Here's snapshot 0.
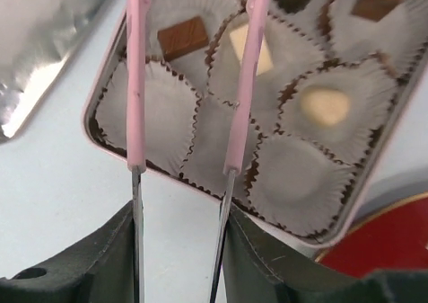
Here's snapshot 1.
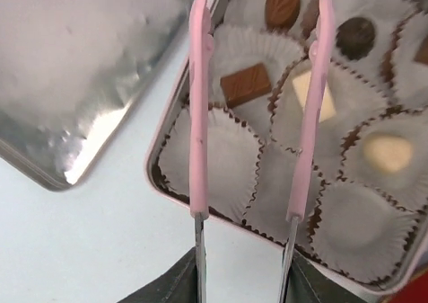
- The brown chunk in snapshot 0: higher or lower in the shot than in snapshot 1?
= higher
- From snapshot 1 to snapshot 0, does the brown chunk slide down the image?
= no
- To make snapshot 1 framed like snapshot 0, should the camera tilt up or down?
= down
